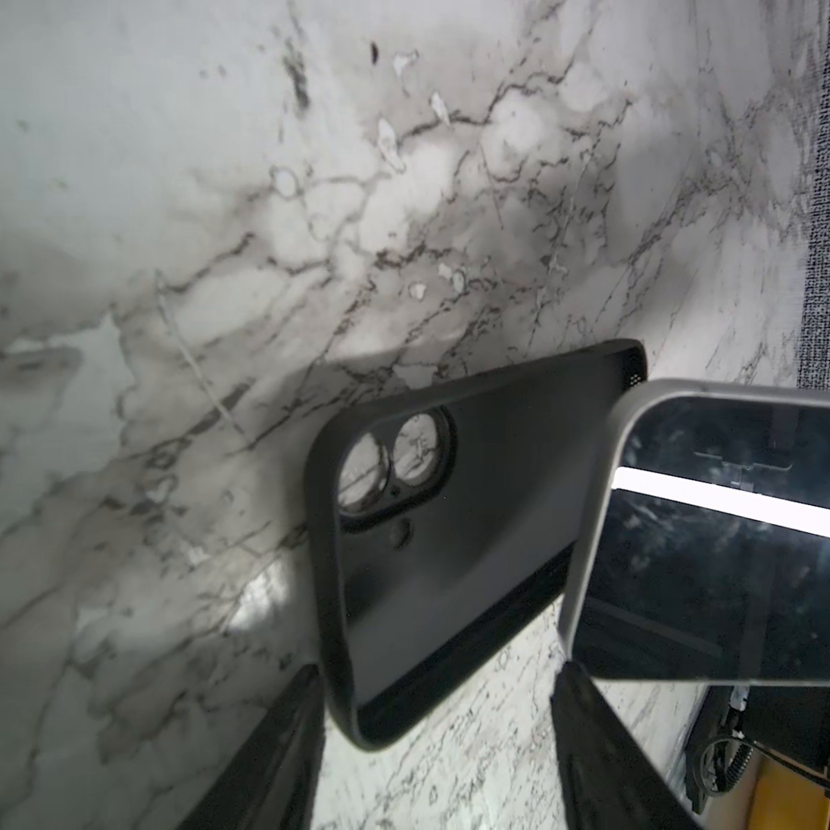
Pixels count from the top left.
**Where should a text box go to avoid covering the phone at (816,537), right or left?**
left

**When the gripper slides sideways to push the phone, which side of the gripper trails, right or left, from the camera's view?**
left

